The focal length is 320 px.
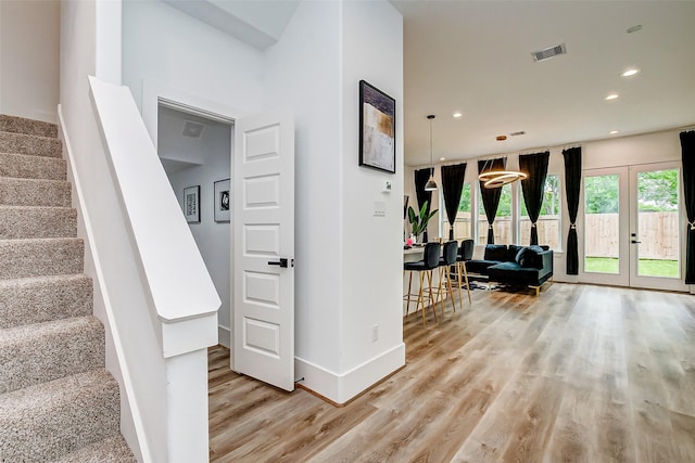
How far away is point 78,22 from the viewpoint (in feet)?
6.64

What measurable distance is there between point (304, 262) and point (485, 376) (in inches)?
67.8

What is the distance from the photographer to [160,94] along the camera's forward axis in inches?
86.7

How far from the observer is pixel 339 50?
2.21 meters

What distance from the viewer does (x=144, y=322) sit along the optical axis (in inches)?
40.4

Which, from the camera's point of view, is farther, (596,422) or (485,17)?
(485,17)

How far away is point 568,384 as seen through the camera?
2439 millimetres

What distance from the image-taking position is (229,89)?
2.62 metres

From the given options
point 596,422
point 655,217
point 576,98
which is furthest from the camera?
point 655,217

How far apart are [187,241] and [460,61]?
3650mm

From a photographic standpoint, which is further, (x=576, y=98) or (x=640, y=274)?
(x=640, y=274)

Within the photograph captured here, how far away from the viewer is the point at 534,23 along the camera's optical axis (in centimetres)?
294

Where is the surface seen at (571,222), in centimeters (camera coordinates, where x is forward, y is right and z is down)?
(688, 484, -19)

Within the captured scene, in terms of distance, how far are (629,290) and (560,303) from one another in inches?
88.9

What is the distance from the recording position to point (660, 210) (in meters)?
6.06

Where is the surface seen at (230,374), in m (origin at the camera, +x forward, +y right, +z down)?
(2.63, -0.96, 1.18)

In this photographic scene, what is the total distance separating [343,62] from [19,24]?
3.66 metres

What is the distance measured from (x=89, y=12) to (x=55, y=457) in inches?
84.1

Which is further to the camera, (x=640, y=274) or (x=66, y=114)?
(x=640, y=274)

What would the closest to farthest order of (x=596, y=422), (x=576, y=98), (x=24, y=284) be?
1. (x=24, y=284)
2. (x=596, y=422)
3. (x=576, y=98)

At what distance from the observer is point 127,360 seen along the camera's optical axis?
120 cm

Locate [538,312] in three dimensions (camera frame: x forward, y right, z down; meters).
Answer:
(4.51, 2.70, 1.15)

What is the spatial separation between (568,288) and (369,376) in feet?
18.7
